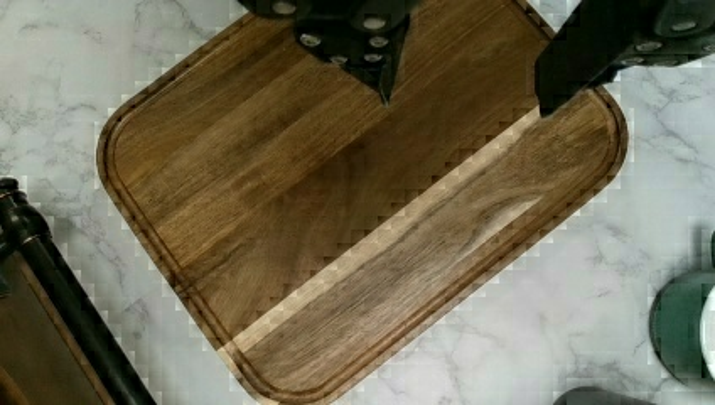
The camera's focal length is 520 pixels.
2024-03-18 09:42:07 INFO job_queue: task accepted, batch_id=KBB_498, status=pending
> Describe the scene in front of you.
A wooden cutting board with rounded corners and a groove around its edge lies at an angle on a white, marble-patterned surface. My two dark gripper fingers reach in from the top. Part of a dark-framed wooden item shows at the lower left, and a green and white object is partly visible at the right edge.
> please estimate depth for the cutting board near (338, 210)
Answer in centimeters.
43.9 cm.
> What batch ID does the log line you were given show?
The log line shows the batch ID KBB_498.
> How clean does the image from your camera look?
The image shows blocky compression artifacts, especially along the edges of objects.
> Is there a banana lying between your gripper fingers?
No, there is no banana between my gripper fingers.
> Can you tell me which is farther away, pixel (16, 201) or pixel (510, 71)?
Pixel (510, 71).
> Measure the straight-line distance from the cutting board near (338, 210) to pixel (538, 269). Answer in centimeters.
17.7 cm.
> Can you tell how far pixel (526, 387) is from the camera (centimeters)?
42.6 cm.
